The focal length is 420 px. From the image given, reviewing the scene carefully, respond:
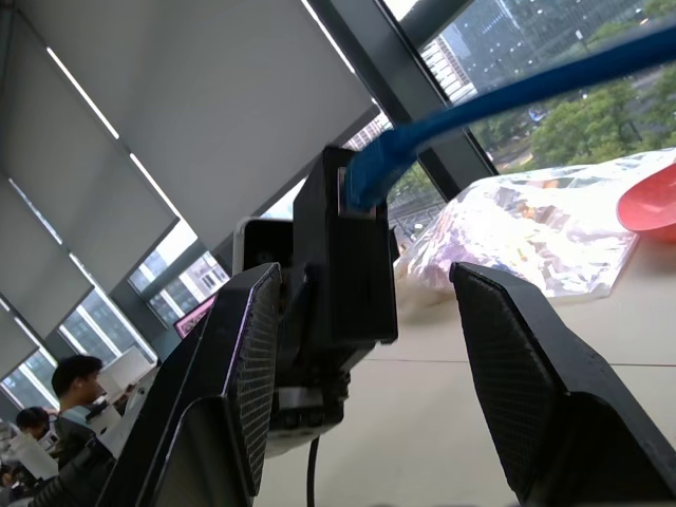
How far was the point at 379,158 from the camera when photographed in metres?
0.103

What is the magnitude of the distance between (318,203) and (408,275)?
0.474 metres

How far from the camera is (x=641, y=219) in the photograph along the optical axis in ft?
1.506

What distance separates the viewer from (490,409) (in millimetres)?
81

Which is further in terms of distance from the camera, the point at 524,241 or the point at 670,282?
the point at 524,241

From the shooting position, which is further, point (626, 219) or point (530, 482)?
point (626, 219)

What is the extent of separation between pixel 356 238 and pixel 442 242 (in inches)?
18.71

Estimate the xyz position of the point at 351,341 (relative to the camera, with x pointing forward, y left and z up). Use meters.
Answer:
(0.128, -0.006, -0.027)

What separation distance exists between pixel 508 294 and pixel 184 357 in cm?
5.8

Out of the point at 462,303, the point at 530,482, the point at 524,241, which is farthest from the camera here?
the point at 524,241

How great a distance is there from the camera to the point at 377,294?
13.2 centimetres

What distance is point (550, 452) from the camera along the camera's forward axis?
6.2cm

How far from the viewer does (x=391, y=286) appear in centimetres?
13.3

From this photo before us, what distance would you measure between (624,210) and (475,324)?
0.490 metres

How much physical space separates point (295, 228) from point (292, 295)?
0.083 feet

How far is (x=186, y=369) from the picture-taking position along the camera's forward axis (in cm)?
6.4

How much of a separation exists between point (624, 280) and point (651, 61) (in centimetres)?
42.0

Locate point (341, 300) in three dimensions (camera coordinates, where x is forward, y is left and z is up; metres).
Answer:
(0.128, -0.003, -0.014)

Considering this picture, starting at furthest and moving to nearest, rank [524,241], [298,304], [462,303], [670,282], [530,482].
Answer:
[524,241]
[670,282]
[298,304]
[462,303]
[530,482]

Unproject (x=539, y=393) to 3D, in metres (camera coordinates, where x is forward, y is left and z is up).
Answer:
(0.062, -0.031, -0.021)

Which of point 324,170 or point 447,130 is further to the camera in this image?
point 324,170

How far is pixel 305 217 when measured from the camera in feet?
0.483

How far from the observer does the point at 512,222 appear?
53.3cm
